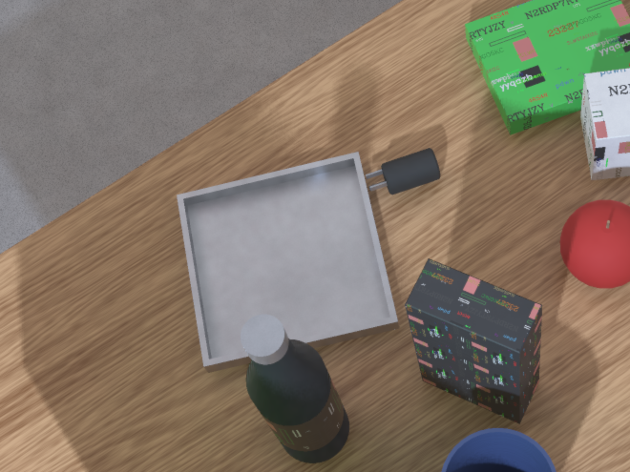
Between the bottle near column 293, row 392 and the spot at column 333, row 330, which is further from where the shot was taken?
The spot at column 333, row 330 is further.

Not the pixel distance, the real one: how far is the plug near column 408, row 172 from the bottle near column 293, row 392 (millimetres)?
Best guess: 282 mm.

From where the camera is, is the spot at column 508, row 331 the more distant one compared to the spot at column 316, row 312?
No

